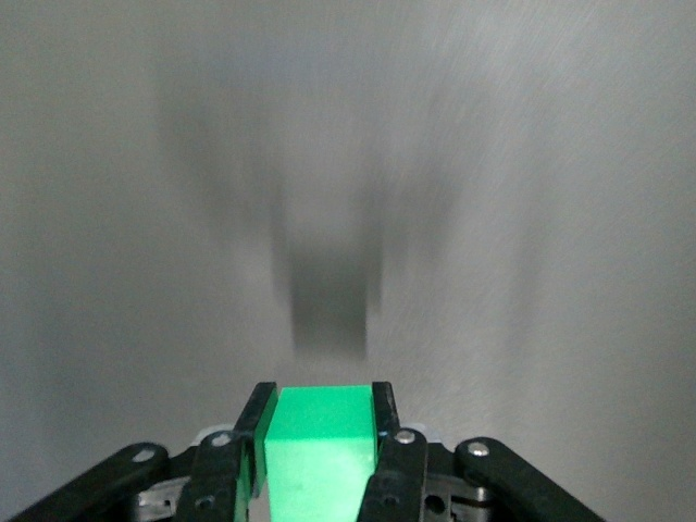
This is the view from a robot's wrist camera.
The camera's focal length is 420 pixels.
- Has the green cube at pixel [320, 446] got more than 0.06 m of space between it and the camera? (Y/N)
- Y
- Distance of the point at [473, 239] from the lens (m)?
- Around 0.18 m.
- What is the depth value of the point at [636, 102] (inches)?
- Looks like 6 in.
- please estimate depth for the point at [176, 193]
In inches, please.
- 8 in or so.
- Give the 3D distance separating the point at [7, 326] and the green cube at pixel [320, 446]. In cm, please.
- They're about 21 cm apart.
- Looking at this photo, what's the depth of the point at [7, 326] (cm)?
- Maybe 23 cm.
